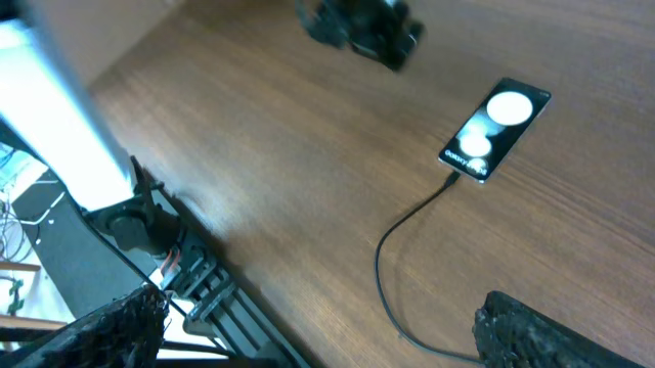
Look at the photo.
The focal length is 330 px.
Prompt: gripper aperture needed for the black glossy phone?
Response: Approximately 7.1 cm

